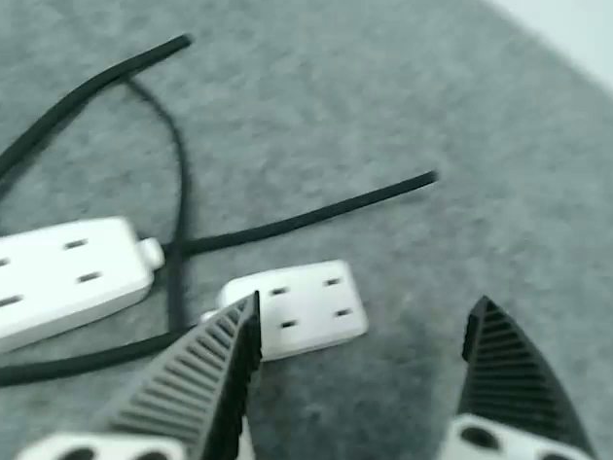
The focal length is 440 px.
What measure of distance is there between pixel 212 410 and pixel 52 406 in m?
0.083

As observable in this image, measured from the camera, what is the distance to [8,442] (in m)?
0.127

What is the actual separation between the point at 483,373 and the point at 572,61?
1.216ft

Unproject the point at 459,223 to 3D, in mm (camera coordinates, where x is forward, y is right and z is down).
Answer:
(232, 81, -4)

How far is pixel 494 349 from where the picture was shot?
99 millimetres

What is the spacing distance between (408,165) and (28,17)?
0.193 metres

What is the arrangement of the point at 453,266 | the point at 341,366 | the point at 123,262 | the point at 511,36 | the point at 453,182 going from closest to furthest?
the point at 123,262 < the point at 341,366 < the point at 453,266 < the point at 453,182 < the point at 511,36

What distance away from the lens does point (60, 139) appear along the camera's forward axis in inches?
6.84

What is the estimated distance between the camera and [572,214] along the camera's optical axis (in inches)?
10.63

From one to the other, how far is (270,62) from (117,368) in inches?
6.62

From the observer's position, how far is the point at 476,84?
0.973ft

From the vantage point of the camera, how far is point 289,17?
0.258 meters

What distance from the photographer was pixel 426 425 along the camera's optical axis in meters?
0.175

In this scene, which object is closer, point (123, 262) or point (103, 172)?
point (123, 262)

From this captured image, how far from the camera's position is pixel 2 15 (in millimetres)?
189

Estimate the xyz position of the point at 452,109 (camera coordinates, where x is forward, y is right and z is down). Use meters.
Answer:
(0.275, 0.091, -0.075)

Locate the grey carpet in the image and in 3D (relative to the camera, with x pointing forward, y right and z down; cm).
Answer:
(432, 83), at (27.9, 8.0, -9.3)

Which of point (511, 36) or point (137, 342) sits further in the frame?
point (511, 36)
